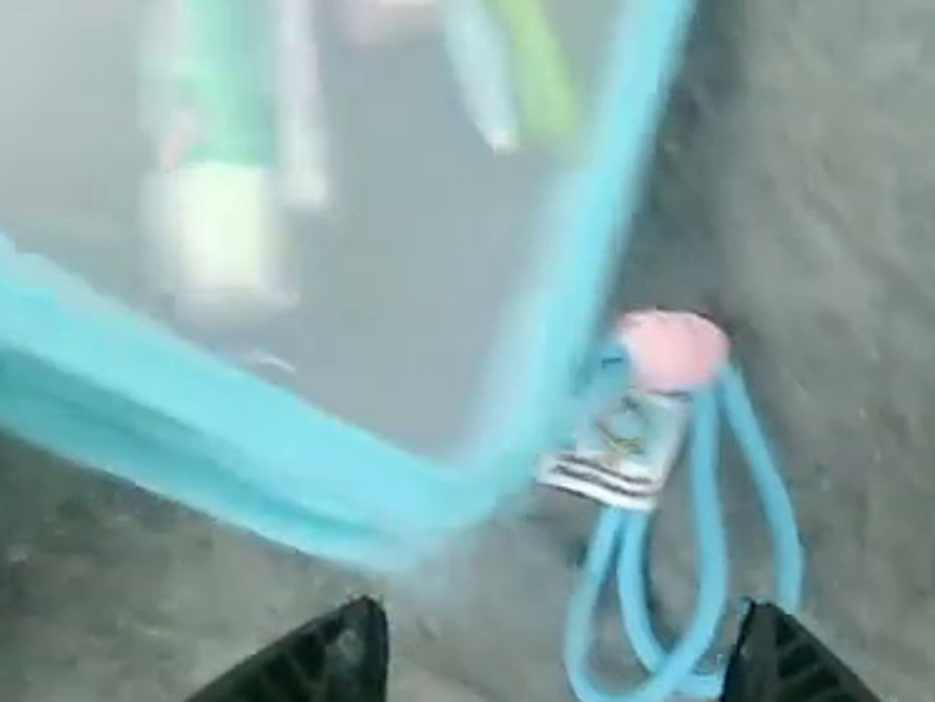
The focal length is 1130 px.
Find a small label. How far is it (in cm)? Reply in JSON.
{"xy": [620, 460], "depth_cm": 26.6}
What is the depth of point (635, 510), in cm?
26.7
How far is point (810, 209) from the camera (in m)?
0.267
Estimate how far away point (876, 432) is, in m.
0.270
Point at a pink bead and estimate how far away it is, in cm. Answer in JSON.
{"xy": [675, 347], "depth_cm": 26.3}
